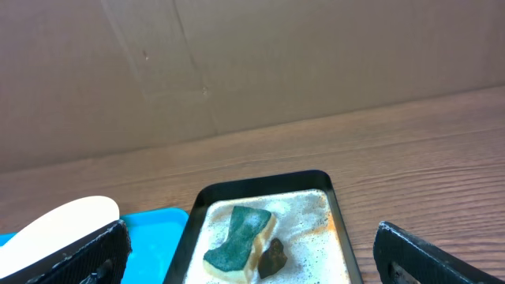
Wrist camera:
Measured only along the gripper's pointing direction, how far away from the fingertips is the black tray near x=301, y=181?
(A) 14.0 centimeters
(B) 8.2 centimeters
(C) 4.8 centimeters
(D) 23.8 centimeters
D

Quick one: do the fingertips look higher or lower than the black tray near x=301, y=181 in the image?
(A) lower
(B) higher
A

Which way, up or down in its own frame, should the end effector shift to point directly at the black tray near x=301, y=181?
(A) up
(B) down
B

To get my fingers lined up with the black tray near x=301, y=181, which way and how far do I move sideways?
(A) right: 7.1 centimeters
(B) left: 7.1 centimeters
A

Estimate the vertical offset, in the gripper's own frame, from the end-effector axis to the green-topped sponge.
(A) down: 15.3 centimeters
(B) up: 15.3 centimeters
A

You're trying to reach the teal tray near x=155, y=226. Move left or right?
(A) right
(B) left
B

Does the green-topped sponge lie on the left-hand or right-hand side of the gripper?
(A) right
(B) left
B

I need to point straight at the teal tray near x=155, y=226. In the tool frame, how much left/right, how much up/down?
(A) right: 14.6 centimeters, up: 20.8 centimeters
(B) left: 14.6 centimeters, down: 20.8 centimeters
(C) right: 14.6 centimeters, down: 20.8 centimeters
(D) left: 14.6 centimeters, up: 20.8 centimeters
B

